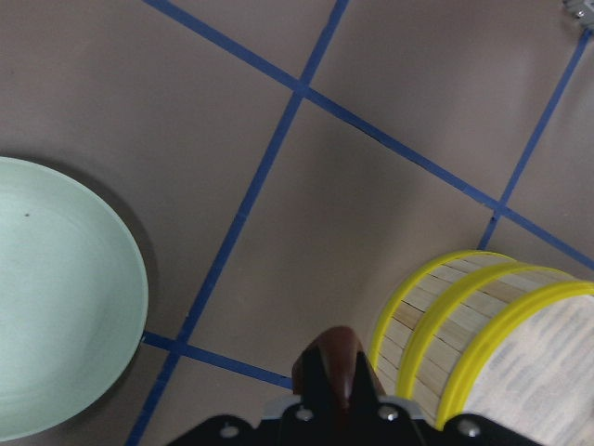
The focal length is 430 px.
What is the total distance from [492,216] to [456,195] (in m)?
0.051

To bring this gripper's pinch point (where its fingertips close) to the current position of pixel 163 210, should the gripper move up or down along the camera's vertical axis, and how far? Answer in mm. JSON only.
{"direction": "up", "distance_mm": 68}

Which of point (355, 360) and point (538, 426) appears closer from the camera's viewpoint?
point (355, 360)

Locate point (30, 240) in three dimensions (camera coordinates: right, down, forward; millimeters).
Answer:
(-197, 13, 312)

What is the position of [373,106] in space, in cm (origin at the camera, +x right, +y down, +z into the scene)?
(6.6, -10.5, 38.8)

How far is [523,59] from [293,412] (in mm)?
448

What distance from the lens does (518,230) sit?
0.458m

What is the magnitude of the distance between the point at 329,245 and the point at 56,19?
27.4 cm

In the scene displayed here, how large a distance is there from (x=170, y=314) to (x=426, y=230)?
25.0 centimetres

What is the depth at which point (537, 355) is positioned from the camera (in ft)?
1.228

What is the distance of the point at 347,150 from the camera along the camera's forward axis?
386mm

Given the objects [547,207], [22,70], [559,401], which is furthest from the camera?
[547,207]

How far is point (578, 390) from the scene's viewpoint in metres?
0.398

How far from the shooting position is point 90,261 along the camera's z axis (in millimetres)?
326

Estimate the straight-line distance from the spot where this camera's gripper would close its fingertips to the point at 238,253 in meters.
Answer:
0.217

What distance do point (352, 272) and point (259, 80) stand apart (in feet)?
0.622

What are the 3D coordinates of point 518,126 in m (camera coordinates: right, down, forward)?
(0.224, -0.098, 0.441)

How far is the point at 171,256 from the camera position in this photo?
1.141ft

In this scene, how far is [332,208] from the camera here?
15.28 inches

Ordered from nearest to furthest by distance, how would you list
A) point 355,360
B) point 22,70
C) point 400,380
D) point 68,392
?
point 355,360 → point 22,70 → point 68,392 → point 400,380

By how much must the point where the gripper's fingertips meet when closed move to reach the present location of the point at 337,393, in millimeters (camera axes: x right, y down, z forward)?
(-1, -6, -28)

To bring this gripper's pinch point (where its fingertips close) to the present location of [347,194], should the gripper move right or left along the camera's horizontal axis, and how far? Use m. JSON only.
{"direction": "right", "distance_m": 0.031}

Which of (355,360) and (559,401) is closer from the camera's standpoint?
(355,360)

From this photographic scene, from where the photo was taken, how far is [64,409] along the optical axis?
1.041 feet

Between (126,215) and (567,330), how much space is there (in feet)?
1.276

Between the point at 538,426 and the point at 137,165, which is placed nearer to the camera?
the point at 137,165

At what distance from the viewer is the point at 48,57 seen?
0.998ft
